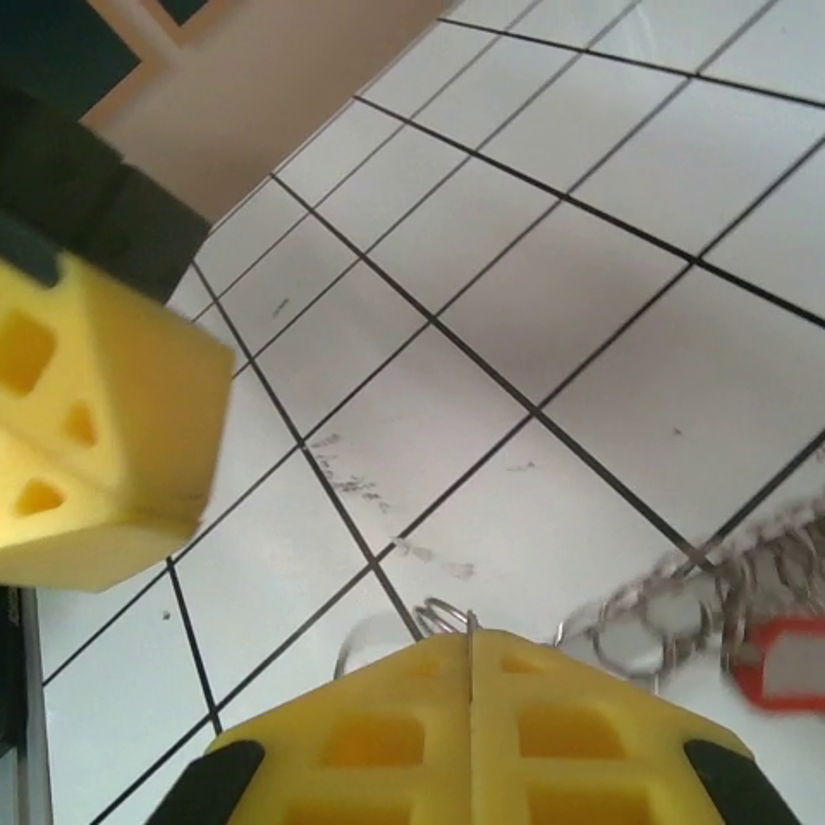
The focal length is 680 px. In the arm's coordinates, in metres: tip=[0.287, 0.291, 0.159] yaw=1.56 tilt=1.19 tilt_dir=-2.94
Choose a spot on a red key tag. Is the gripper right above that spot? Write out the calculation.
Red key tag: pixel (798, 662)
Spot straight below the gripper: (707, 821)
Error right in the image ≈ 0.037 m
Error up in the image ≈ 0.039 m
Image right, in the arm's axes = (cos(yaw), sin(yaw)) = (cos(1.56), sin(1.56)) = (0.011, 1.000)
Image up, in the arm's axes = (-sin(yaw), cos(yaw)) = (-1.000, 0.011)
Move = error right · image right + error up · image up = 0.037 · (0.011, 1.000) + 0.039 · (-1.000, 0.011) = (-0.039, 0.037) m
Goal = tip + move = (0.287, 0.291) + (-0.039, 0.037) = (0.248, 0.328) m
Distance to move = √((-0.039)² + 0.037²) = 0.054 m
Lined up (within 0.02 m)? 0.054 ≥ 0.02, so no
